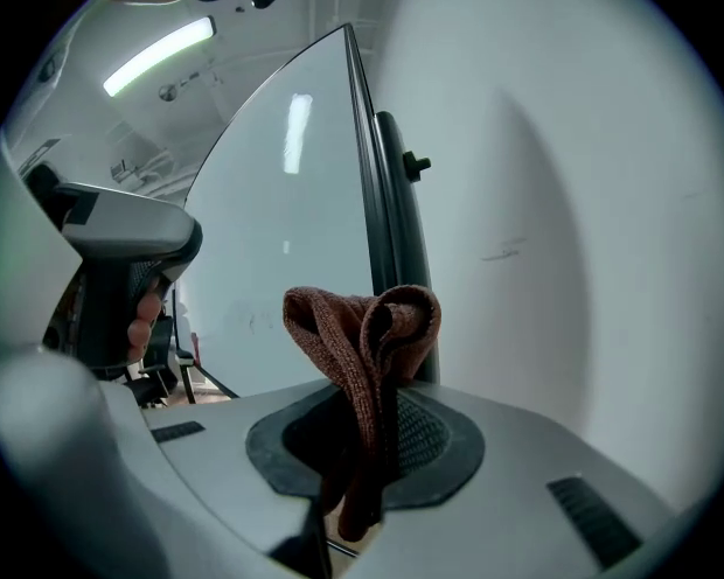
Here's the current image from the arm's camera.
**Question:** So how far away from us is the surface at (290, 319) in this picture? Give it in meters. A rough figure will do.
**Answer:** Approx. 0.10 m

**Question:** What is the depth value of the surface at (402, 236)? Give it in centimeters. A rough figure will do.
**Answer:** Approx. 12 cm

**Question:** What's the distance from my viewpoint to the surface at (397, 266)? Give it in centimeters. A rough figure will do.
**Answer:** Approx. 12 cm

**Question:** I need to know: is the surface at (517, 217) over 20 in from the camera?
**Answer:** No

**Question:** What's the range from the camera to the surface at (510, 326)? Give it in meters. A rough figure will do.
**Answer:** Approx. 0.35 m

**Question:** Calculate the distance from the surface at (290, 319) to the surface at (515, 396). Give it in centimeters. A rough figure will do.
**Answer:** Approx. 54 cm

